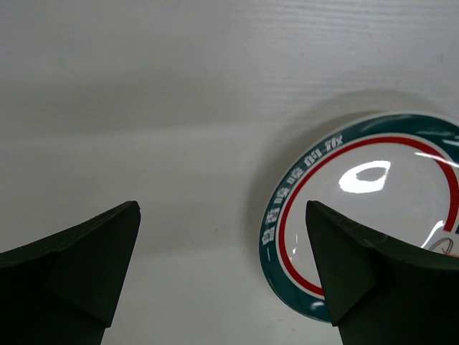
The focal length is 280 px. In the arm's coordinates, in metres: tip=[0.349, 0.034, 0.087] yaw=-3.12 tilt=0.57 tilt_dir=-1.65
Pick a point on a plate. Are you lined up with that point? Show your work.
Plate: at (384, 170)
Spot straight below the gripper: (217, 168)
Offset right in the picture ≈ 0.135 m
Offset up in the picture ≈ -0.006 m
Picture right, in the arm's axes = (cos(yaw), sin(yaw)) = (cos(-3.12), sin(-3.12)) = (-1.000, -0.022)
Picture up, in the arm's axes = (-sin(yaw), cos(yaw)) = (0.022, -1.000)
Move = offset right × picture right + offset up × picture up = 0.135 × (-1.000, -0.022) + (-0.006) × (0.022, -1.000) = (-0.135, 0.003) m
Goal = tip + move = (0.349, 0.034) + (-0.135, 0.003) = (0.214, 0.037) m
Distance to move = √((-0.135)² + 0.003²) = 0.135 m
Lined up (within 0.02 m)? 0.135 ≥ 0.02, so no
